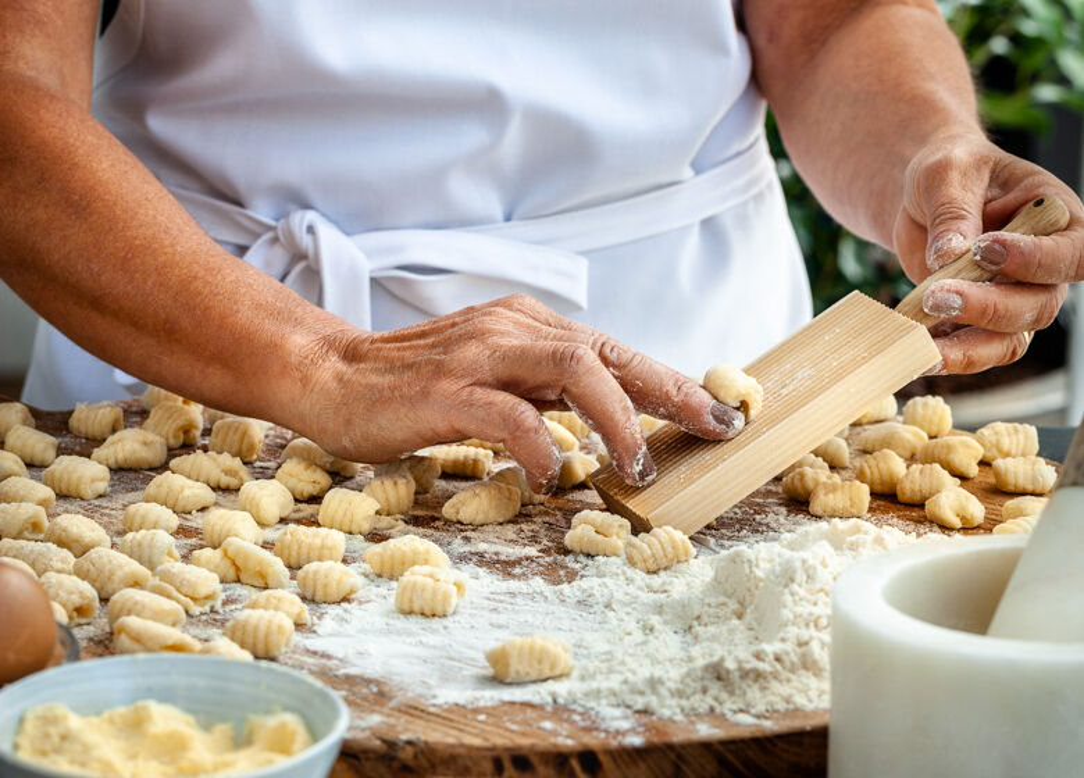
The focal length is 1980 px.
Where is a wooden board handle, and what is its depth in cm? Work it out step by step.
Location: (972, 271)
Edge pixels: (899, 313), (1063, 203)
Size in the image = √((1063 - 899)² + (313 - 203)²) = 197 px
Real size ≈ 8.6 cm
Distance = focal length · real size / size in the image = 1980 · 8.6 / 197 = 86.4 cm
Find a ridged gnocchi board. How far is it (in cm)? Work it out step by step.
Location: (799, 398)
Edge pixels: (628, 518), (1062, 206)
Size in the image = √((1062 - 628)² + (518 - 206)²) = 535 px
Real size ≈ 21.7 cm
Distance = focal length · real size / size in the image = 1980 · 21.7 / 535 = 80.3 cm
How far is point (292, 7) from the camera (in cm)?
93.1
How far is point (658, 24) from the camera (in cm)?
99.5
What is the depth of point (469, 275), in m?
0.970
